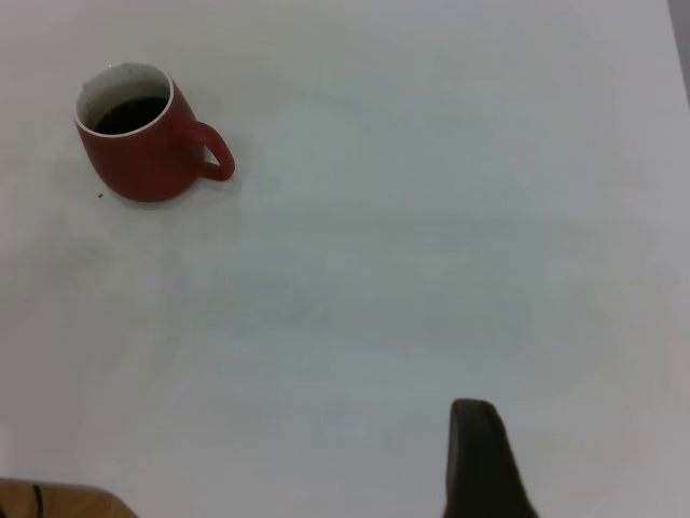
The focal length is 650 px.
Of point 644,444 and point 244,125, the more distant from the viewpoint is point 244,125.
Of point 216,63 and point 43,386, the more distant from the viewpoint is point 216,63.
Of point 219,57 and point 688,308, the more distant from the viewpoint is point 219,57.
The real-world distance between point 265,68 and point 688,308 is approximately 43.6 cm.
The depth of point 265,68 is 65.6 cm.
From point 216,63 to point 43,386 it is 35.1 cm.
